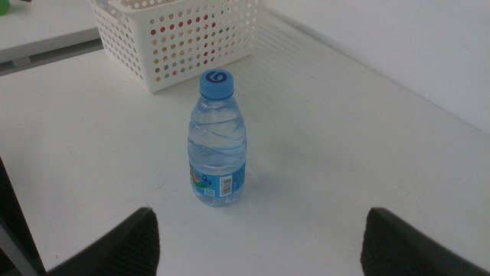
The bottle sits 21.9 cm from the gripper's fingertips.
